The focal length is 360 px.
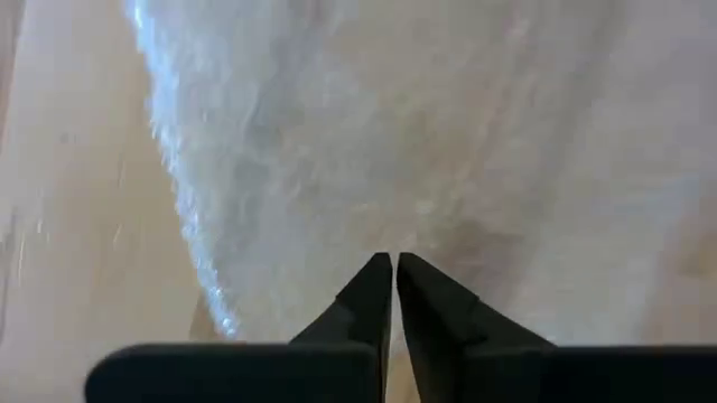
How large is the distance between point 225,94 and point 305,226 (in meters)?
0.07

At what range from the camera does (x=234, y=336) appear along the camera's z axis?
6.66 inches

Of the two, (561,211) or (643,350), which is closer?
(643,350)

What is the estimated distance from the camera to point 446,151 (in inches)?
6.19

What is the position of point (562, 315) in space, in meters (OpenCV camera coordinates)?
(0.095, 0.052, 0.170)

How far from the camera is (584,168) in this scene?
15.9cm

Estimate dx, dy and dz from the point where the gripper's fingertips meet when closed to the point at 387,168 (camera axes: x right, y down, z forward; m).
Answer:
(0.001, -0.035, 0.049)

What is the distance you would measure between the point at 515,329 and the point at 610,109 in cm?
14.1

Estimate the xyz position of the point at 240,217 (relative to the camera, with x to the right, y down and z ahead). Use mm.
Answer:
(-54, 6, 160)

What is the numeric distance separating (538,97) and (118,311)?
208 mm

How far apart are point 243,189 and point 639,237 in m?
0.18

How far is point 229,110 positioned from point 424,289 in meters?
0.12

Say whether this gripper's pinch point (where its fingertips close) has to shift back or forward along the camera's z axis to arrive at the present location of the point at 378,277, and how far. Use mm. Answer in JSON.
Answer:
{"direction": "back", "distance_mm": 24}

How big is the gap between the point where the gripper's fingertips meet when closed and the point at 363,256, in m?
0.06

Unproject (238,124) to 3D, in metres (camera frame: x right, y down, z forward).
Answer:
(-0.052, -0.034, 0.153)

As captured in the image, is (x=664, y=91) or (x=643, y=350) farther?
(x=664, y=91)

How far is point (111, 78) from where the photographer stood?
0.487ft

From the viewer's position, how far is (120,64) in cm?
14.8

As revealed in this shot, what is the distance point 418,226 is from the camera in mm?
163

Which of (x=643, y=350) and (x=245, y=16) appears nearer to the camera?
(x=643, y=350)

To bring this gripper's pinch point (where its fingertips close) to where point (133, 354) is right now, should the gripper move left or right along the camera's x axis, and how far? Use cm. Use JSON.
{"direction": "left", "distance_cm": 3.2}

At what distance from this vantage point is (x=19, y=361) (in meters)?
0.16

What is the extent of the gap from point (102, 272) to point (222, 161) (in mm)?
74

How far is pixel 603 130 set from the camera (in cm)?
15.7

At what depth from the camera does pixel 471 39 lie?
0.15m
